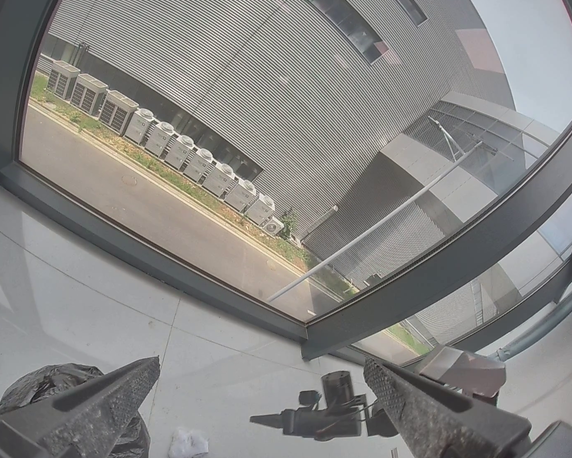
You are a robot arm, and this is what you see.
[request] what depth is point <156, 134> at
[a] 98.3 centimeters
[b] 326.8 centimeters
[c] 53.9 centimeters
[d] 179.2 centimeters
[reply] c
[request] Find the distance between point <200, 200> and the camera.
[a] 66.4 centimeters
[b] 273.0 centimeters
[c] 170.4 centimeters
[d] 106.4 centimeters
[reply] a
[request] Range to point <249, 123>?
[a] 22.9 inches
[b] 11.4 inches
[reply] a
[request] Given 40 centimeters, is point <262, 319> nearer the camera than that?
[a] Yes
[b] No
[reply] b
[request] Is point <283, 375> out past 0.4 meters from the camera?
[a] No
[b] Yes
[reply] b
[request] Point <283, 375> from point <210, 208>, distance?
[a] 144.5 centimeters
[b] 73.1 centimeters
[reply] b
